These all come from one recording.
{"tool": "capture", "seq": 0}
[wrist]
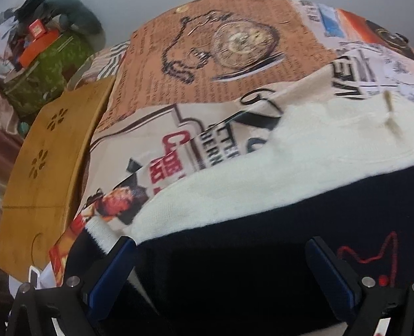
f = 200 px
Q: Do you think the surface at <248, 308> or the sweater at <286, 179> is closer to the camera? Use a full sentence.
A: The surface at <248, 308> and the sweater at <286, 179> differ in depth, and the closer of them is the surface at <248, 308>.
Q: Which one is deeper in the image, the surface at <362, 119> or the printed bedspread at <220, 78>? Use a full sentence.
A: In this photo, of the printed bedspread at <220, 78> and the surface at <362, 119>, the more distant one is the printed bedspread at <220, 78>.
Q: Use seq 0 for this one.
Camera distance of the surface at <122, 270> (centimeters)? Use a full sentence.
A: The surface at <122, 270> lies at roughly 9.0 centimetres from the camera.
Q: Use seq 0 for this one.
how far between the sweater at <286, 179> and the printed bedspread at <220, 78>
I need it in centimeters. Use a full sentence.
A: As the crow flies, the sweater at <286, 179> to the printed bedspread at <220, 78> is 23.1 centimetres.
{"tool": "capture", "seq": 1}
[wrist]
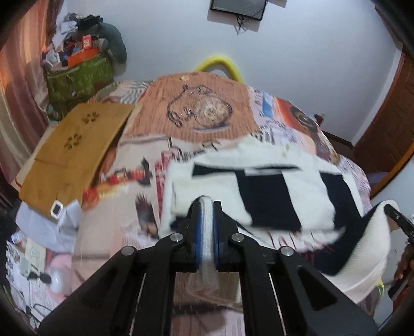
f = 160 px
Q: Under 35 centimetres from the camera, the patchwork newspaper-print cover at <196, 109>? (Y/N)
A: N
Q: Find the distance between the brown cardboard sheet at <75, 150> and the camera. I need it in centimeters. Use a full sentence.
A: In this image, the depth of the brown cardboard sheet at <75, 150> is roughly 38.3 centimetres.
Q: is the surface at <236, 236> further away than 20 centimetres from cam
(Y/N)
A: N
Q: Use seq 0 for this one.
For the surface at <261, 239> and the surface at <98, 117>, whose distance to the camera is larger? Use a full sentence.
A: Checking the surface at <261, 239> against the surface at <98, 117>, the farther from the camera turns out to be the surface at <98, 117>.
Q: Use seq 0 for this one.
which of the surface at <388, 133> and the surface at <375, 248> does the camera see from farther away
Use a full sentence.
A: Of the surface at <388, 133> and the surface at <375, 248>, the one sitting further away is the surface at <388, 133>.
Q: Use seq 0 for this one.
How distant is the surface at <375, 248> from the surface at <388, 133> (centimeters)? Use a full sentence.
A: The actual distance between the surface at <388, 133> and the surface at <375, 248> is close to 10.3 centimetres.
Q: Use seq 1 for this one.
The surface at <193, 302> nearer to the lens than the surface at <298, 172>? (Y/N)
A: Y
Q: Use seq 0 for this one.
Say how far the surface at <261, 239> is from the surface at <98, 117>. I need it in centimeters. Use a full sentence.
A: A straight line from the surface at <261, 239> to the surface at <98, 117> would be 40.3 centimetres long.
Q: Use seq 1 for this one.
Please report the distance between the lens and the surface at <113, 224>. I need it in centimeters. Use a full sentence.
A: Along the camera's viewing axis, the surface at <113, 224> is 22.5 centimetres out.
